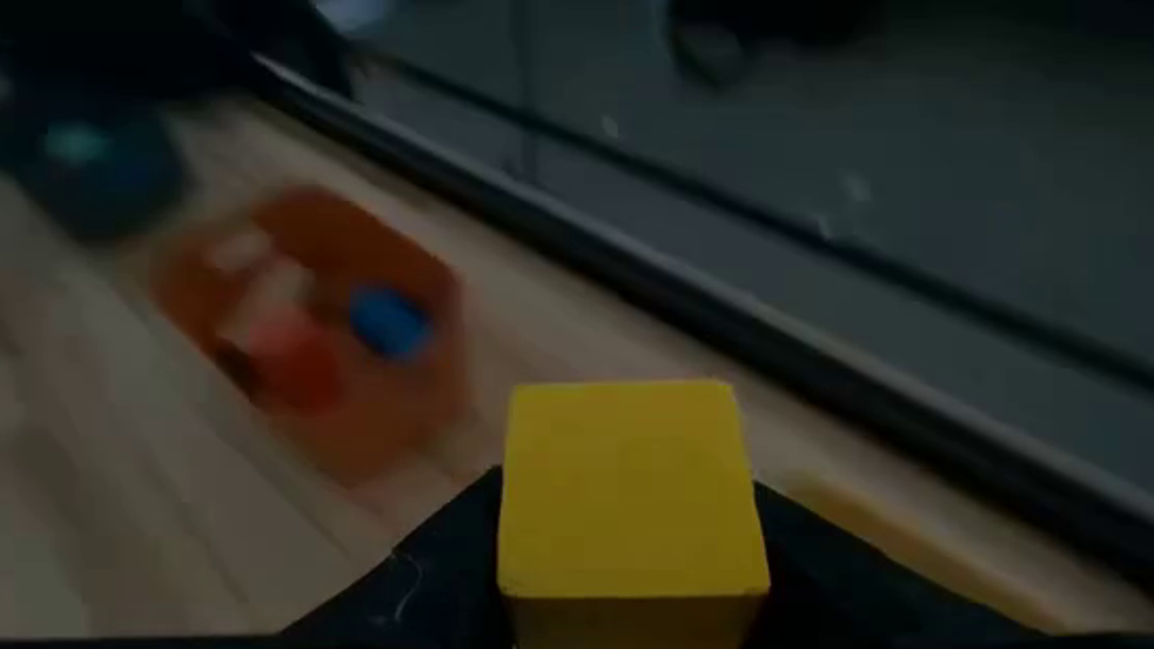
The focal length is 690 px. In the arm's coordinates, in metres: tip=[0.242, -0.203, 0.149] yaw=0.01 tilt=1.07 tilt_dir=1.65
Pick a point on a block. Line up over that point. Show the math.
Block: pixel (631, 543)
Where the gripper would land: (622, 497)
Gap right in the image ≈ 0.001 m
Gap up in the image ≈ -0.019 m
Image right, in the arm's axes = (cos(yaw), sin(yaw)) = (cos(0.01), sin(0.01)) = (1.000, 0.010)
Image up, in the arm's axes = (-sin(yaw), cos(yaw)) = (-0.010, 1.000)
Move = gap right × image right + gap up × image up = 0.001 × (1.000, 0.010) + (-0.019) × (-0.010, 1.000) = (0.001, -0.019) m
Goal = tip + move = (0.242, -0.203) + (0.001, -0.019) = (0.243, -0.222) m
Distance to move = √(0.001² + (-0.019)²) = 0.019 m
Lined up to begin with (within 0.02 m)? 0.019 < 0.02, so yes
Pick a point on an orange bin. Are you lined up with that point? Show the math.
Orange bin: pixel (398, 396)
Where the gripper would land: (622, 497)
Gap right in the image ≈ -0.092 m
Gap up in the image ≈ 0.123 m
Image right, in the arm's axes = (cos(yaw), sin(yaw)) = (cos(0.01), sin(0.01)) = (1.000, 0.010)
Image up, in the arm's axes = (-sin(yaw), cos(yaw)) = (-0.010, 1.000)
Move = gap right × image right + gap up × image up = -0.092 × (1.000, 0.010) + 0.123 × (-0.010, 1.000) = (-0.093, 0.122) m
Goal = tip + move = (0.242, -0.203) + (-0.093, 0.122) = (0.149, -0.081) m
Distance to move = √((-0.093)² + 0.122²) = 0.153 m
Lined up (within 0.02 m)? 0.153 ≥ 0.02, so no
